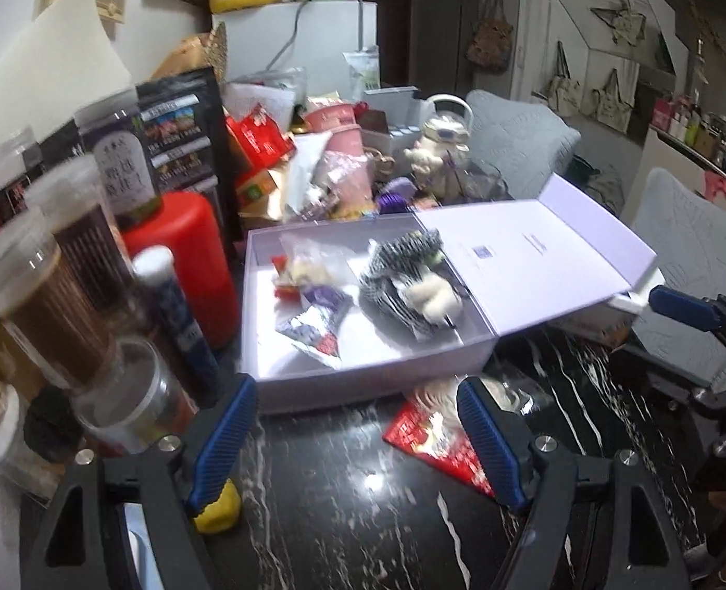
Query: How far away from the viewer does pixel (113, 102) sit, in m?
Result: 0.15 m
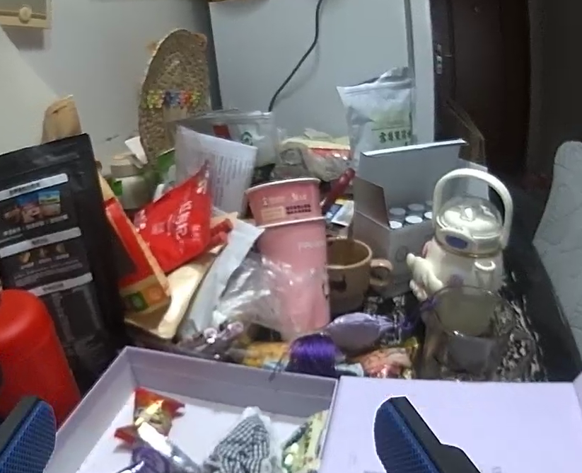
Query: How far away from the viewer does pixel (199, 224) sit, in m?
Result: 0.52 m
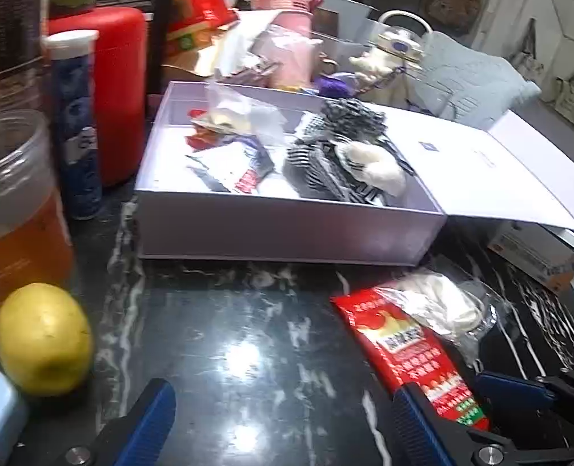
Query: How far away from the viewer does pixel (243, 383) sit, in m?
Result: 0.18 m
